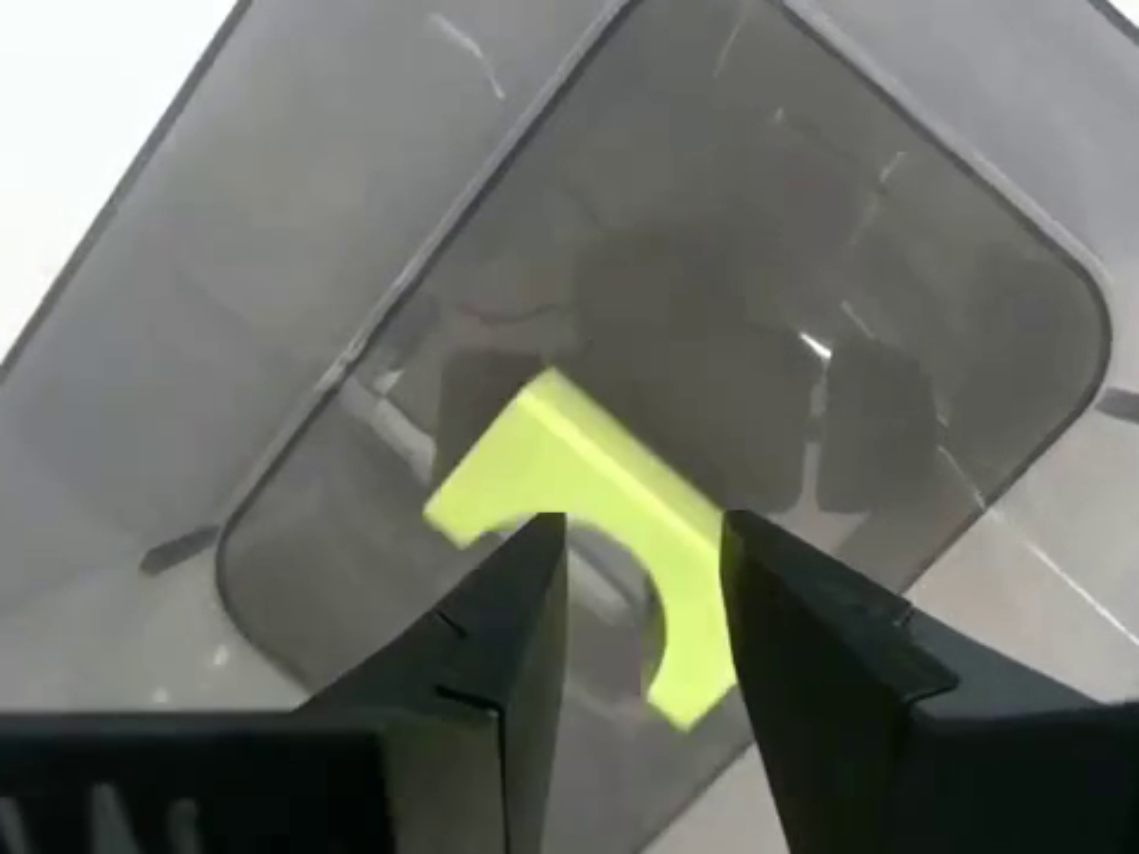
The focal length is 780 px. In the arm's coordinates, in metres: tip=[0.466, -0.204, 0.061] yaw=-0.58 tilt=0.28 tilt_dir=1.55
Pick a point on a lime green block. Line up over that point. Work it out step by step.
Lime green block: pixel (556, 485)
Spot straight below the gripper: (671, 523)
Error right in the picture ~ -0.019 m
Error up in the picture ~ 0.007 m
Picture right, in the arm's axes = (cos(yaw), sin(yaw)) = (cos(-0.58), sin(-0.58)) = (0.836, -0.548)
Picture up, in the arm's axes = (-sin(yaw), cos(yaw)) = (0.548, 0.836)
Move = error right * picture right + error up * picture up = -0.019 * (0.836, -0.548) + 0.007 * (0.548, 0.836) = (-0.012, 0.016) m
Target = tip + move = (0.466, -0.204) + (-0.012, 0.016) = (0.454, -0.188) m
Length of the move = sqrt((-0.012)**2 + 0.016**2) = 0.02000 m
Already lined up (within 0.02 m)? 0.02000 >= 0.02, so no
